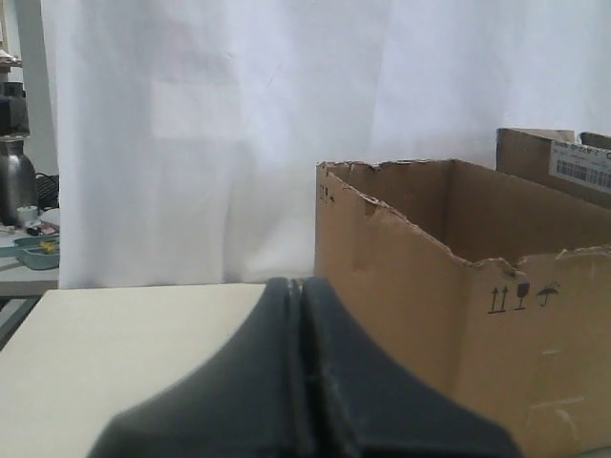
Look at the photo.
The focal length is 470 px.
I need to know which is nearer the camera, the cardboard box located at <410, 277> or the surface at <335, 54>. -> cardboard box located at <410, 277>
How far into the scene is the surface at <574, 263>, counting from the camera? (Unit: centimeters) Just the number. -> 34.6
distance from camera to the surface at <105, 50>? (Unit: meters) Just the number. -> 0.601
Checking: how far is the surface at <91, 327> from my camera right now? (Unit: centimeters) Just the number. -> 59.5
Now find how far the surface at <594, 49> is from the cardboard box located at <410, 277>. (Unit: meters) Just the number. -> 0.560
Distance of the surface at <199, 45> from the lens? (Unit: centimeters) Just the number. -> 61.5
